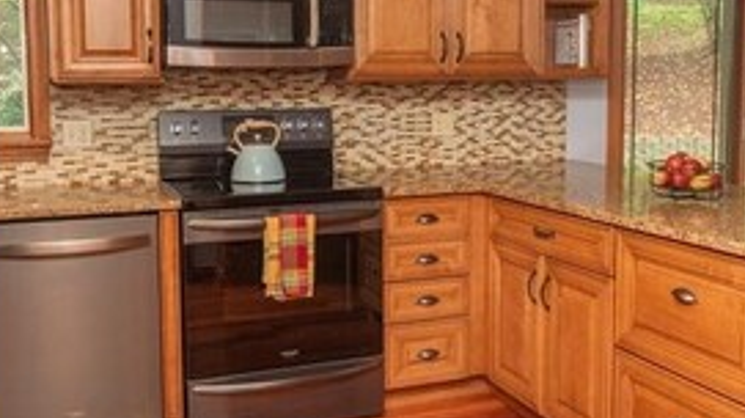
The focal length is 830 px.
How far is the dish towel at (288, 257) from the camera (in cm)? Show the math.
Opposite edges: (289, 212), (288, 301)
Actual size ≈ 31.9 cm
Size in the image = √((289 - 288)² + (301 - 212)²) = 89 px
Distance = focal length · actual size / size in the image = 830 · 31.9 / 89 = 297.5 cm
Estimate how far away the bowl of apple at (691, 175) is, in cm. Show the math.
Opposite edges: (651, 177), (723, 177)
Actual size ≈ 23.0 cm
Size in the image = 723 - 651 = 72 px
Distance = focal length · actual size / size in the image = 830 · 23.0 / 72 = 265.1 cm
